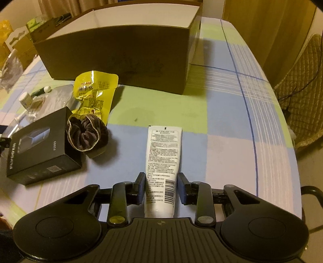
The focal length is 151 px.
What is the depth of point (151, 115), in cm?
22.5
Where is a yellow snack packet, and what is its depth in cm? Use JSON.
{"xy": [95, 91], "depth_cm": 22.1}
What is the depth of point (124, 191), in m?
0.084
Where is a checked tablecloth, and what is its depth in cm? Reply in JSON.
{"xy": [232, 131], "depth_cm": 20.8}
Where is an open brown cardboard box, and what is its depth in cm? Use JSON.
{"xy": [121, 52], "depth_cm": 19.6}
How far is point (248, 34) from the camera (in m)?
0.504
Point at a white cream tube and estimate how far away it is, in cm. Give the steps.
Location: (163, 152)
Edges: (145, 171), (177, 173)
Size in pixels = √((177 − 145)² + (173 − 171)²) = 32 px
Physical size ≈ 3.2 cm
Depth = focal length × physical size / size in pixels = 151 × 3.2 / 32 = 15.1 cm
